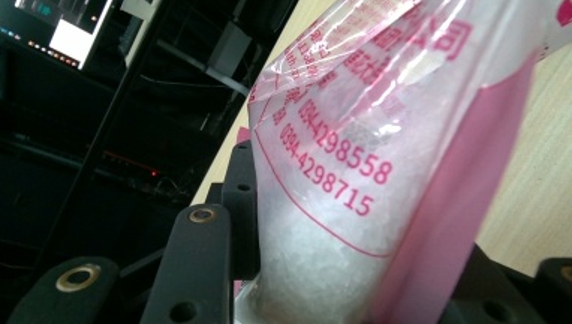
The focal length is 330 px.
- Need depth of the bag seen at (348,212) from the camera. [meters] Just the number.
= 0.061
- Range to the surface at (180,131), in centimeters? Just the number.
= 161.2
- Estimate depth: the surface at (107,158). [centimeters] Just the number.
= 185.0
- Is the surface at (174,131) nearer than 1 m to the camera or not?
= no
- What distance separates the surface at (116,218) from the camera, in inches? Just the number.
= 53.9
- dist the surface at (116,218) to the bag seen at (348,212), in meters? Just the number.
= 1.522
